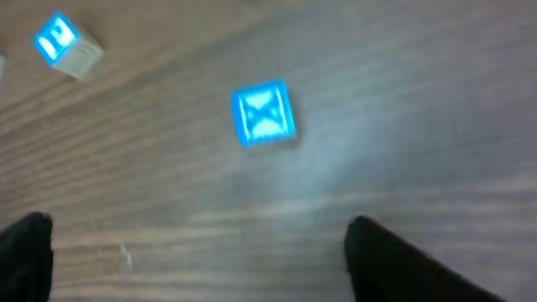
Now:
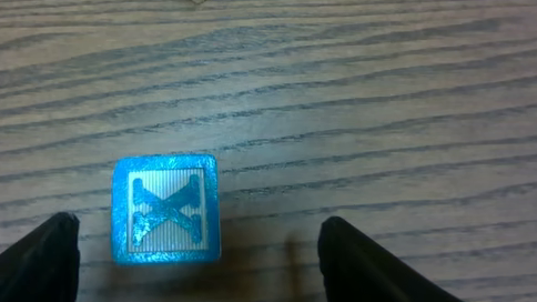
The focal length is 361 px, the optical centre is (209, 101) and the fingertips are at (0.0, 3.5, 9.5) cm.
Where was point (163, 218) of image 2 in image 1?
[261, 118]
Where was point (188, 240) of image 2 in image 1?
[276, 127]
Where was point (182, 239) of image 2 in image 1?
[273, 127]
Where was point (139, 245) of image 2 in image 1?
[252, 135]
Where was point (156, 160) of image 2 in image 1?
[252, 90]
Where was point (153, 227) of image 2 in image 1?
[257, 124]
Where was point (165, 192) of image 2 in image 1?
[260, 105]
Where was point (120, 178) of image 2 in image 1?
[235, 103]
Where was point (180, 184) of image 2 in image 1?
[266, 99]
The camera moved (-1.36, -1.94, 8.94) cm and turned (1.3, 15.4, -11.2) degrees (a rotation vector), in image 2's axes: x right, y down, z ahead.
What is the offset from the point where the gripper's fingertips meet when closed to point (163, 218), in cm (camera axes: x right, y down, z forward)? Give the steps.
In image 1: (261, 118)
Lens distortion: small
Without the rotation = (261, 118) rotated by (-1.3, -15.4, 11.2) degrees = (159, 126)
Shift in y = 126 - 218 = -92 px
Pixels from centre = 126 - 101 = 25 px
Depth = (focal length * move down - pixels from centre * move ahead) / shift = (361 * (-1.94) - 25 * 8.94) / (-92) = (-700.34 - 223.5) / (-92) = -923.84 / (-92) = 10.0 cm
Right of the camera = (x - centre x) * depth / focal length = (163 - 209) * 10.0 / 361 = -1.3 cm
Down from the camera = (y - centre y) * depth / focal length = (218 - 101) * 10.0 / 361 = 3.2 cm
Offset = (right, down, depth) - fingertips = (-1.3, 3.2, 10.0) - (0.0, 3.5, 9.5) = (-1.3, -0.3, 0.5) cm
Between the fingers? maybe
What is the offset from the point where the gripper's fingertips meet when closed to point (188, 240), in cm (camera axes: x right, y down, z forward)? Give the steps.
In image 1: (276, 127)
Lens distortion: small
Without the rotation = (276, 127) rotated by (-1.3, -15.4, 11.2) degrees = (172, 138)
Shift in y = 138 - 240 = -102 px
Pixels from centre = 138 - 101 = 37 px
Depth = (focal length * move down - pixels from centre * move ahead) / shift = (361 * (-1.94) - 37 * 8.94) / (-102) = (-700.34 - 330.78) / (-102) = -1031.12 / (-102) = 10.1 cm
Right of the camera = (x - centre x) * depth / focal length = (188 - 209) * 10.1 / 361 = -0.6 cm
Down from the camera = (y - centre y) * depth / focal length = (240 - 101) * 10.1 / 361 = 3.9 cm
Offset = (right, down, depth) - fingertips = (-0.6, 3.9, 10.1) - (0.0, 3.5, 9.5) = (-0.6, 0.4, 0.6) cm
Between the fingers? yes
